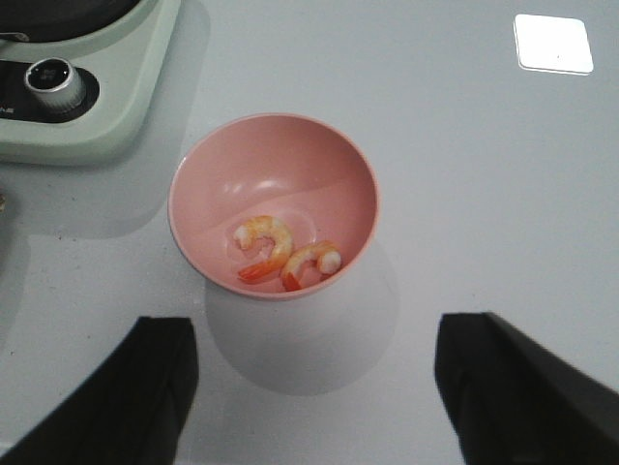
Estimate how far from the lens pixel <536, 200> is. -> approx. 37.7 cm
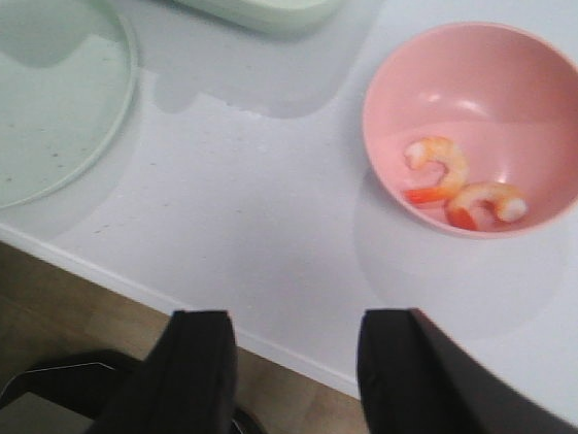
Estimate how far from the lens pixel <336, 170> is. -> approx. 34.3 cm
